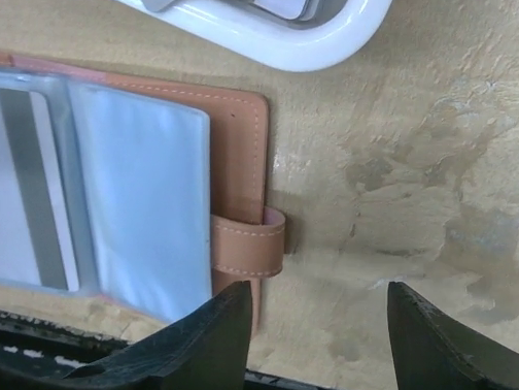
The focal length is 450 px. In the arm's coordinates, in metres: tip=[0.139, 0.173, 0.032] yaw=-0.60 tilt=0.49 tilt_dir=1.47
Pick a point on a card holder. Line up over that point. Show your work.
Card holder: at (77, 160)
Spot straight below the gripper: (336, 260)
Offset right in the picture ≈ -0.100 m
Offset up in the picture ≈ 0.037 m
Picture right, in the arm's axes = (cos(yaw), sin(yaw)) = (cos(-0.60), sin(-0.60)) = (0.825, -0.565)
Picture up, in the arm's axes = (-sin(yaw), cos(yaw)) = (0.565, 0.825)
Move = offset right * picture right + offset up * picture up = -0.100 * (0.825, -0.565) + 0.037 * (0.565, 0.825) = (-0.062, 0.087) m
New position = tip + move = (0.139, 0.173) + (-0.062, 0.087) = (0.077, 0.260) m
Length of the move = sqrt((-0.062)^2 + 0.087^2) = 0.107 m
Lined up before moving (within 0.02 m)? 0.107 >= 0.02, so no
